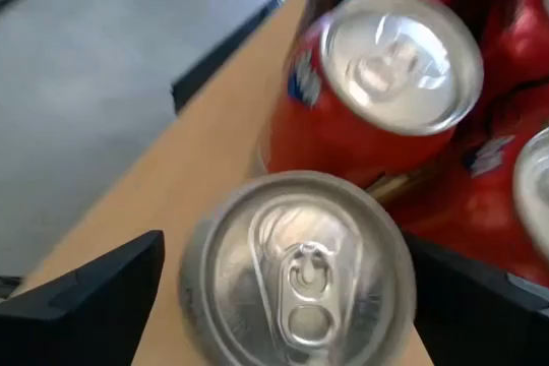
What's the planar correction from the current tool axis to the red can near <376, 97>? 3.0 centimetres right, then 4.7 centimetres up.
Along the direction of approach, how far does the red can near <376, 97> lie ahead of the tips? 0.6 centimetres.
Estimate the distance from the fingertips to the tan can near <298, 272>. 2.9 centimetres.
